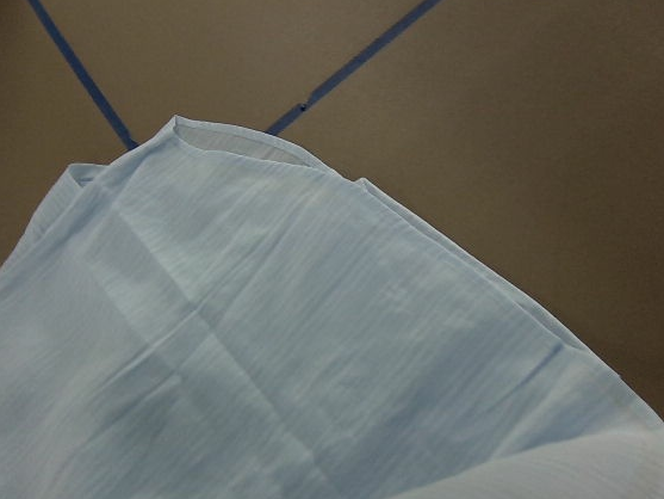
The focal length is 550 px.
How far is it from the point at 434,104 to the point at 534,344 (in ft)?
0.592

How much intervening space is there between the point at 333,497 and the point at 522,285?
0.567ft

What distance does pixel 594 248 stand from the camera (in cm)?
33.9

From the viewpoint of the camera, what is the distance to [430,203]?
375 millimetres

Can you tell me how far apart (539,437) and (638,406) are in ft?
0.183

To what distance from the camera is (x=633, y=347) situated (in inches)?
12.47

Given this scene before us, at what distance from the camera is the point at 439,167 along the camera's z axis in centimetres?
38.2

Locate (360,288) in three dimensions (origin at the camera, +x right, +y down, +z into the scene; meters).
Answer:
(0.019, 0.026, 0.368)

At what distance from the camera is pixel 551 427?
0.313 metres

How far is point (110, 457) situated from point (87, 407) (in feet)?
0.132

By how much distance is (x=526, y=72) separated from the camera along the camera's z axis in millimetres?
387

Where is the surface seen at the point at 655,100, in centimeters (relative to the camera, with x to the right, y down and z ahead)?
(20.8, -9.6, 35.8)

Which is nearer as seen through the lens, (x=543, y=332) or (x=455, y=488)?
(x=455, y=488)

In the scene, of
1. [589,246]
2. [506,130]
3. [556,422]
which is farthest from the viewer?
[506,130]

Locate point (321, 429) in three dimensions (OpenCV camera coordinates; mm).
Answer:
(-7, 113, 345)

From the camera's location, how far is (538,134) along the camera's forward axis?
37.1cm

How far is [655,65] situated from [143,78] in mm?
396

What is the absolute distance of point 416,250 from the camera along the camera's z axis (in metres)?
0.367

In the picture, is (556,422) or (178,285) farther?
(178,285)

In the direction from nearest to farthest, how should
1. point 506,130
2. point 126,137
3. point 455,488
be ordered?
point 455,488 < point 506,130 < point 126,137

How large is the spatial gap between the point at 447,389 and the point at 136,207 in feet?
0.892

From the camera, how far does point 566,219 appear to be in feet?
1.145

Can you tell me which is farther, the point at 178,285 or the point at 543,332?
the point at 178,285
